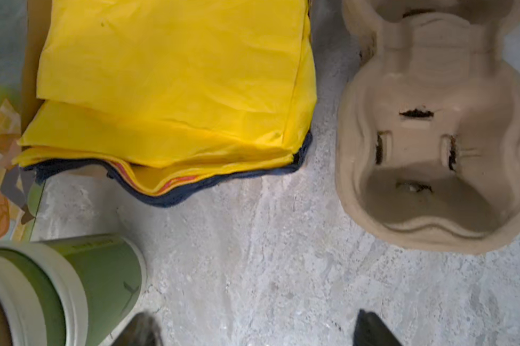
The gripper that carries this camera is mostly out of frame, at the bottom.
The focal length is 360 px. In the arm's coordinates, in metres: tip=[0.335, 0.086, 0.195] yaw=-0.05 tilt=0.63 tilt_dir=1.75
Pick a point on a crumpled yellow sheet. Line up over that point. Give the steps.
Crumpled yellow sheet: pixel (186, 24)
Where the gripper would land: (288, 236)
Offset right in the picture ~ -0.070 m
Offset up in the picture ~ 0.146 m
Picture right, in the arm's axes = (cos(yaw), sin(yaw)) = (cos(-0.05), sin(-0.05)) = (0.999, -0.050)
Picture up, in the arm's axes = (-sin(yaw), cos(yaw)) = (0.050, 0.999)
Move = offset right * picture right + offset up * picture up = -0.070 * (0.999, -0.050) + 0.146 * (0.050, 0.999) = (-0.063, 0.149) m
Target = tip + move = (0.335, 0.086) + (-0.063, 0.149) = (0.272, 0.235) m
Distance to move = sqrt((-0.063)**2 + 0.149**2) = 0.162 m
Lined up to begin with (within 0.02 m)? 0.162 >= 0.02, so no
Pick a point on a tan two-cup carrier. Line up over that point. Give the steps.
Tan two-cup carrier: pixel (441, 52)
Where the gripper would land: (288, 236)
Offset right in the picture ~ 0.091 m
Offset up in the picture ~ 0.107 m
Picture right, in the arm's axes = (cos(yaw), sin(yaw)) = (cos(-0.05), sin(-0.05)) = (0.999, -0.050)
Picture up, in the arm's axes = (-sin(yaw), cos(yaw)) = (0.050, 0.999)
Move = offset right * picture right + offset up * picture up = 0.091 * (0.999, -0.050) + 0.107 * (0.050, 0.999) = (0.096, 0.102) m
Target = tip + move = (0.335, 0.086) + (0.096, 0.102) = (0.431, 0.188) m
Distance to move = sqrt(0.096**2 + 0.102**2) = 0.140 m
Lined up to begin with (within 0.02 m)? 0.140 >= 0.02, so no
